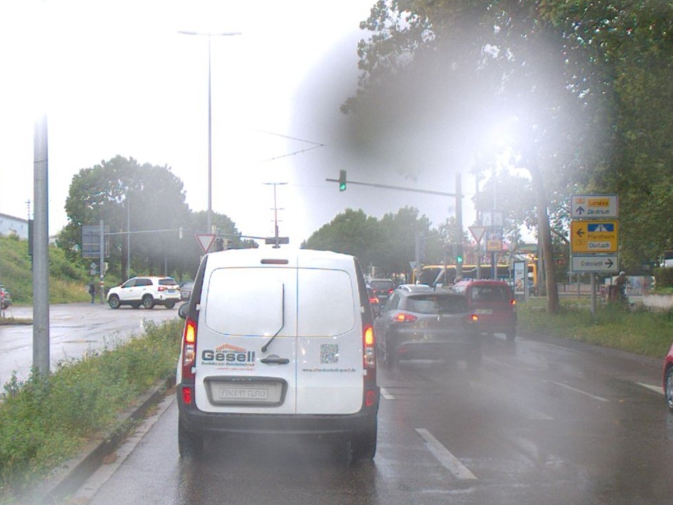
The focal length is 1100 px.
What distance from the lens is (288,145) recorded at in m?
8.84

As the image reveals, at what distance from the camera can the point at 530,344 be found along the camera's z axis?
3412 centimetres

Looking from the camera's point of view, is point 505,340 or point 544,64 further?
point 505,340

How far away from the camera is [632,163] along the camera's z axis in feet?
136

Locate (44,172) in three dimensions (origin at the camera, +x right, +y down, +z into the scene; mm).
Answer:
(-2959, -775, 11066)

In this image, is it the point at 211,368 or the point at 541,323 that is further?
the point at 541,323

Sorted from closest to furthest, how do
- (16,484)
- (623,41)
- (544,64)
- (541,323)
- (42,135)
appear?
(16,484)
(42,135)
(544,64)
(623,41)
(541,323)

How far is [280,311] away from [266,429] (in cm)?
92

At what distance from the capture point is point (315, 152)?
29.2ft

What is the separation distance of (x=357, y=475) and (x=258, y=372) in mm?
1113

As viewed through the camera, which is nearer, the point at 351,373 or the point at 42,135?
the point at 351,373

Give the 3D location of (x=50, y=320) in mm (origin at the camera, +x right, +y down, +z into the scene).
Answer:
(-2899, 653, 11047)

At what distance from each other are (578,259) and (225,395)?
86.6 feet

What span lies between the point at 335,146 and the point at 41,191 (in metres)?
3.68

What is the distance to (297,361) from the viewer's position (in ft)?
28.9

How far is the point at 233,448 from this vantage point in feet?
28.7

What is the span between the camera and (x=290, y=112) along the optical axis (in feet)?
29.1

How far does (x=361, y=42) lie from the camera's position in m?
38.9

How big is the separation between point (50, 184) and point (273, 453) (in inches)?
159

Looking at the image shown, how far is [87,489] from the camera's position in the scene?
7.88 metres

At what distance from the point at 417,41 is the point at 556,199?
826 cm

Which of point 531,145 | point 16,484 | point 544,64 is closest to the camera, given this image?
point 16,484

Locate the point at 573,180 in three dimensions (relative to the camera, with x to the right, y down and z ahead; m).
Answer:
(8.98, -2.62, 42.08)
